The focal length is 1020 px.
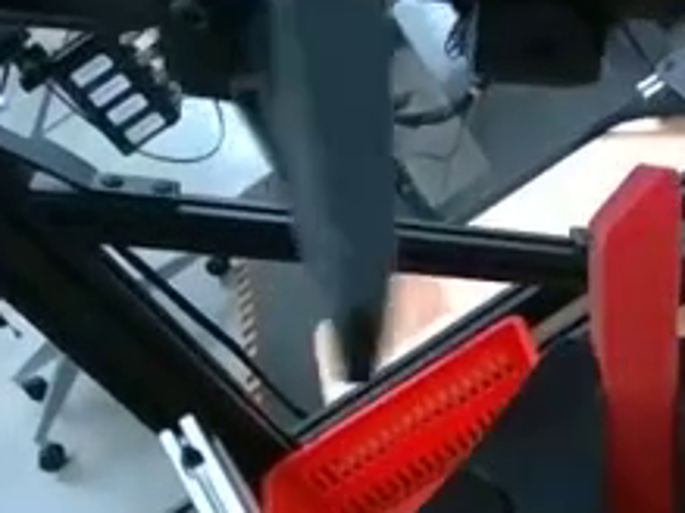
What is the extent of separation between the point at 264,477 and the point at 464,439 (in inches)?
3.95

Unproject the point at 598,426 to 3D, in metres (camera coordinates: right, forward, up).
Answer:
(0.021, 0.081, -0.014)

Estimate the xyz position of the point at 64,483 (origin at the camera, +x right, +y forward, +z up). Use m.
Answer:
(-0.621, 2.525, -0.520)

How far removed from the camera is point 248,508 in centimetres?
49.7

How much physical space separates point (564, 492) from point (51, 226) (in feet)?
1.323

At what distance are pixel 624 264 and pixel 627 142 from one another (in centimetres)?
57.7

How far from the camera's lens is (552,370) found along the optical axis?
94 mm

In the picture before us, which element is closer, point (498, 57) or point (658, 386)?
point (658, 386)

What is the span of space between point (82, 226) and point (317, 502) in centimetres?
17.8

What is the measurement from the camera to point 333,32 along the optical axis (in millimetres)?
101

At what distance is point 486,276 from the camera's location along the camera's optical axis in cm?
48.5

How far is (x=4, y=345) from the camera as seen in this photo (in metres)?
3.393

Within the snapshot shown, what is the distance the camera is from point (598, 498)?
0.070 meters

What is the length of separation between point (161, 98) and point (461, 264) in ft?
4.804

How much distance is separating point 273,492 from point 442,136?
1.734m

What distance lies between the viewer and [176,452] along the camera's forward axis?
0.501 m

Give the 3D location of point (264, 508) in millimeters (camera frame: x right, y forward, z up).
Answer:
(-35, 507, -120)

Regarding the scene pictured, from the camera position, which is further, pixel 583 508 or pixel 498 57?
pixel 498 57

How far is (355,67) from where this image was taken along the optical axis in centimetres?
9.9

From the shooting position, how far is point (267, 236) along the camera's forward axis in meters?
0.462
